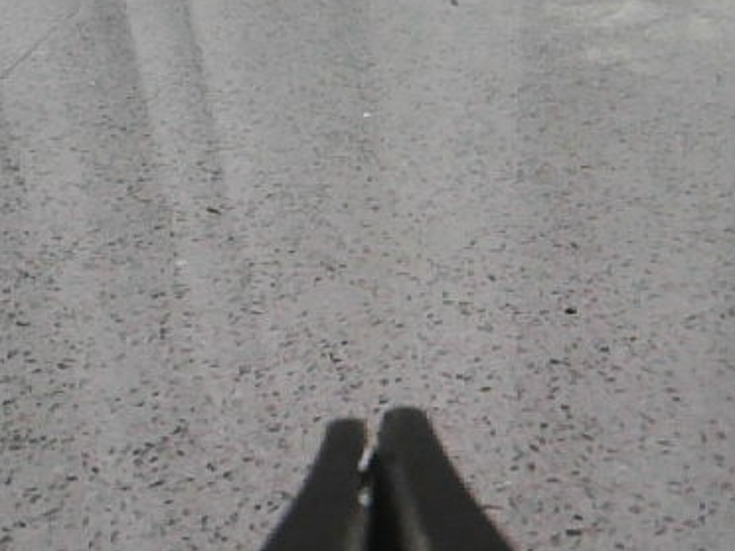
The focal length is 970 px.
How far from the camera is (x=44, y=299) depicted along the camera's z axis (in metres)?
0.28

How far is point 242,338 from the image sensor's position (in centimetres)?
26.5

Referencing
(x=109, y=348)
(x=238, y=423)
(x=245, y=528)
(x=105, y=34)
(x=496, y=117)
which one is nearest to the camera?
(x=245, y=528)

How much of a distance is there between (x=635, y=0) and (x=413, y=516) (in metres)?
0.49

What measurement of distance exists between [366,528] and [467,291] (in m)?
0.20

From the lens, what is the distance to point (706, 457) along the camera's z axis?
0.22m

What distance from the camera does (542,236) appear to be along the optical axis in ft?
1.01

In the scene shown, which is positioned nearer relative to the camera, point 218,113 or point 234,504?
point 234,504

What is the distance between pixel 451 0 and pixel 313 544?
1.586ft

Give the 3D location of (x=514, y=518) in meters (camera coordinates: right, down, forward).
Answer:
(0.031, 0.051, 0.209)

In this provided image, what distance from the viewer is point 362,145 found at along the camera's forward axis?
1.223 feet

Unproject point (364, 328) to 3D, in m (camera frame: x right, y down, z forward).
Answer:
(-0.001, 0.015, 0.268)

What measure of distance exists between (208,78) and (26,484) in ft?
0.84

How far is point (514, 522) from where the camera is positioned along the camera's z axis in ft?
0.68

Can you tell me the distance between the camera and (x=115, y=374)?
0.25 metres

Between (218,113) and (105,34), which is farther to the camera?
(105,34)

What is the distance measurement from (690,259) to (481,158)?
92mm

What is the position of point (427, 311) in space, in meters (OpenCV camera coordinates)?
(0.017, 0.010, 0.274)

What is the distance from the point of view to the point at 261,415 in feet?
0.78

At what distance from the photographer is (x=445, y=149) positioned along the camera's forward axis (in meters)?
0.37

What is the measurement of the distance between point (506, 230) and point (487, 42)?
0.19 m

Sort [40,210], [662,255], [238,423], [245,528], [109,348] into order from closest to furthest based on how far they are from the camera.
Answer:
[245,528] → [238,423] → [109,348] → [662,255] → [40,210]

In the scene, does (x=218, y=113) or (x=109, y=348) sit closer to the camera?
(x=109, y=348)
